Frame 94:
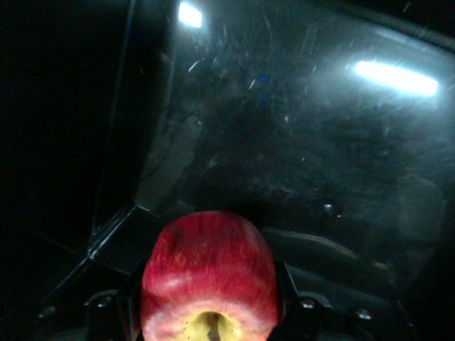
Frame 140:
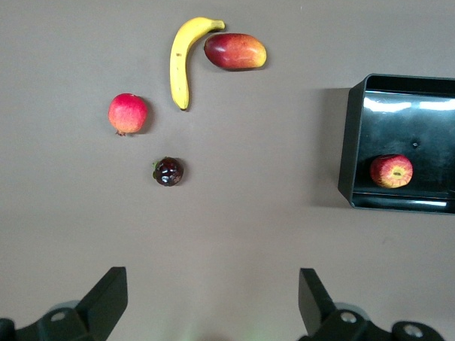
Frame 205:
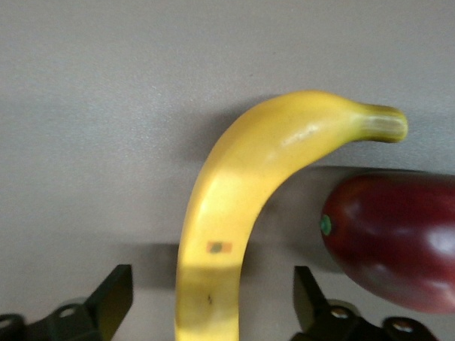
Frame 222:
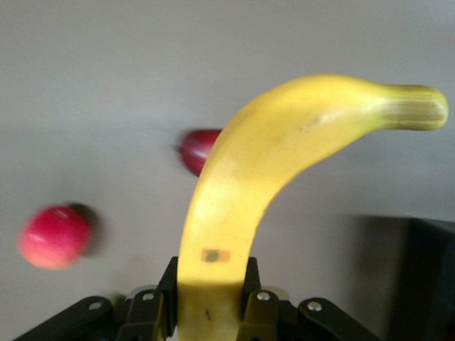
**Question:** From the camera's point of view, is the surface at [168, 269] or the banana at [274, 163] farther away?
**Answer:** The surface at [168, 269].

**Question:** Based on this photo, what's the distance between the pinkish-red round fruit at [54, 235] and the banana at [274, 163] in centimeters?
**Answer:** About 34.1 centimeters.

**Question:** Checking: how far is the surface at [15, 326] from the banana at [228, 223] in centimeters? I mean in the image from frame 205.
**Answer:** About 8.5 centimeters.

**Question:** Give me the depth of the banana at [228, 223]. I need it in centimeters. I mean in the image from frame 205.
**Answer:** About 13.4 centimeters.

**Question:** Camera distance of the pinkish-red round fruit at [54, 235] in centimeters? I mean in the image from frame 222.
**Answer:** About 35.3 centimeters.

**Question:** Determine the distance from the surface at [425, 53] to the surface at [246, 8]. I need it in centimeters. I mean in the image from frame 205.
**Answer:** About 10.0 centimeters.

